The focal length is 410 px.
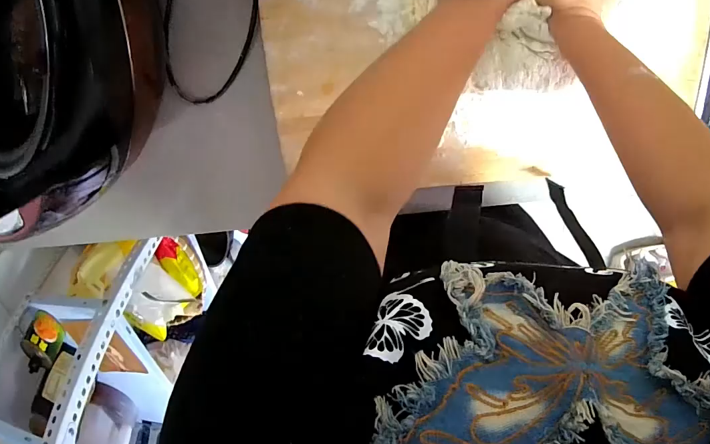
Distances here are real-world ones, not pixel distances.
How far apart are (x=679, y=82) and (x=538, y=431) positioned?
0.514 meters

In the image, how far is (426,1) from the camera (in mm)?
356

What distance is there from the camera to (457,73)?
30.9 cm

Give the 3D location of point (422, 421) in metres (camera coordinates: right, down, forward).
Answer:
(0.024, 0.084, 0.157)

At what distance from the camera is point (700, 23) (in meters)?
0.347

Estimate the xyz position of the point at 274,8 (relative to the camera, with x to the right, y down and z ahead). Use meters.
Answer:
(-0.098, -0.224, 0.396)

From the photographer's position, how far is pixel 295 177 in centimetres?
25.4

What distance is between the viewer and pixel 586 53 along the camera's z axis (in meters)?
0.302

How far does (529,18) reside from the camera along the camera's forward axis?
1.083 feet

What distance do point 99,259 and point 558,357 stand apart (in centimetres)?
84.5

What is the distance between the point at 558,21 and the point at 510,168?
0.716ft

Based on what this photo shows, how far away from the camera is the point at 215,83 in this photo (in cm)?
45.9

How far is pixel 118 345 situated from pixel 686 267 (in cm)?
84.9

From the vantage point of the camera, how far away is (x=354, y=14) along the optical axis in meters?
0.400

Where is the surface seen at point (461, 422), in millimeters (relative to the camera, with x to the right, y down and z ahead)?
(40, 84, 154)

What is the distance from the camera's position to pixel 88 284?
0.712 meters

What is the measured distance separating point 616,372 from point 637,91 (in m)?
0.238
